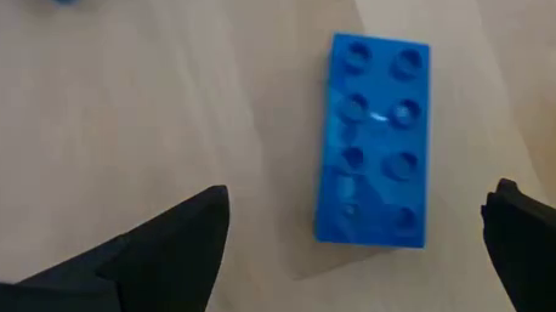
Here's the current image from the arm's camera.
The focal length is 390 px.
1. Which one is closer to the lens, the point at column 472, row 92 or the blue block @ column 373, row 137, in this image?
the blue block @ column 373, row 137
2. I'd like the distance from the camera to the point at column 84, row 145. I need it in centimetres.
12.5 cm
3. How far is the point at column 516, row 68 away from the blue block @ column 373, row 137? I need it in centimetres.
6.9 cm
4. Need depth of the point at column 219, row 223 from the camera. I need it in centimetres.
10.0 cm
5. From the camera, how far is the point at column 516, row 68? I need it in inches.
5.2 in
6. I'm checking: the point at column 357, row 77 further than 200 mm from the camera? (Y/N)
N
